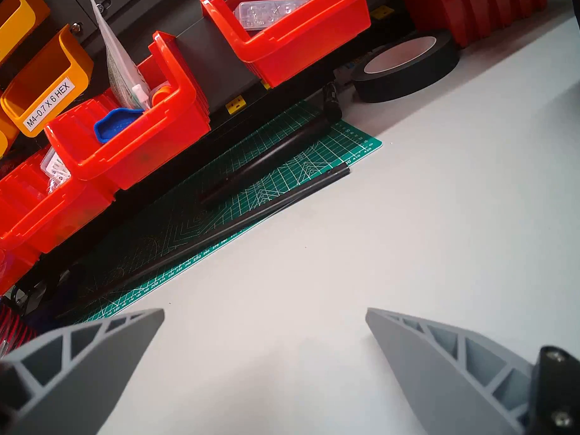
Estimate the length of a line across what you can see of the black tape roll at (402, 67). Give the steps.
True size ≈ 10.5 cm
Opposite edges: (355, 87), (457, 46)
Size in the image = √((457 − 355)² + (87 − 46)²) = 110 px
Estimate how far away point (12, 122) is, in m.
0.28
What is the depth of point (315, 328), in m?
0.15
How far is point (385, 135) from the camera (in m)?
0.24
